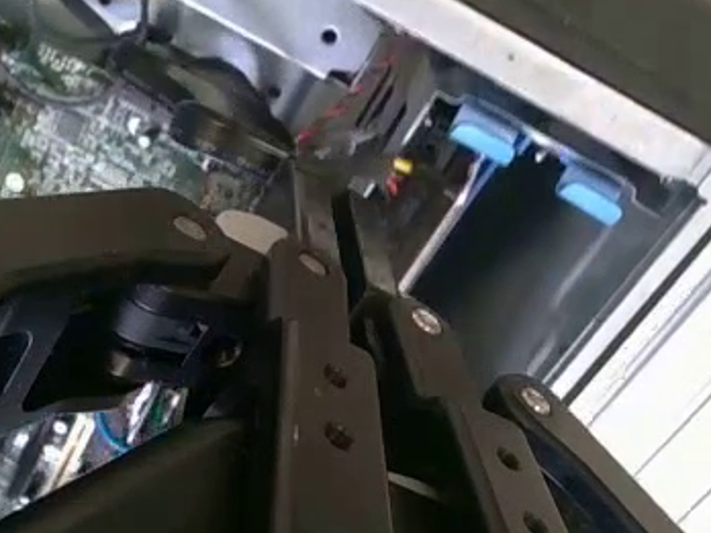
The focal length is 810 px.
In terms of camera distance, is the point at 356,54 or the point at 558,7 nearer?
the point at 558,7

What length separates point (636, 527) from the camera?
0.338ft

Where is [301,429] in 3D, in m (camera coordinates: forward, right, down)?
(0.084, -0.006, 0.017)

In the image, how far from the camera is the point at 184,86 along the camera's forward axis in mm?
338

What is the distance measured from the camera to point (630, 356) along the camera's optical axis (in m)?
0.41

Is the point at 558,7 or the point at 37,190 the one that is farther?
the point at 37,190

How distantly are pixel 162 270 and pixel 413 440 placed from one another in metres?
0.04

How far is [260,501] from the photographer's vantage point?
7.6 cm

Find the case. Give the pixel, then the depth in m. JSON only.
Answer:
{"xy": [503, 66], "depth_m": 0.184}

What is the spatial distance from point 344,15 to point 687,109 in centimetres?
10.9

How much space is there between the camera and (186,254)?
4.39 inches

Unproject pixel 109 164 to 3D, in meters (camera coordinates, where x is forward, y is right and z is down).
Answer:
(0.359, -0.112, -0.046)

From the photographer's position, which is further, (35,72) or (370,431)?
(35,72)

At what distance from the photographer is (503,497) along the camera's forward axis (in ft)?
0.29

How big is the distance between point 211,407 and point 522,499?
42mm

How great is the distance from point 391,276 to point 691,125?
9.0cm

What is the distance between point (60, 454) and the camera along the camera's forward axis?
42.2 centimetres

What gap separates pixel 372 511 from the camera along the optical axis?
78 mm
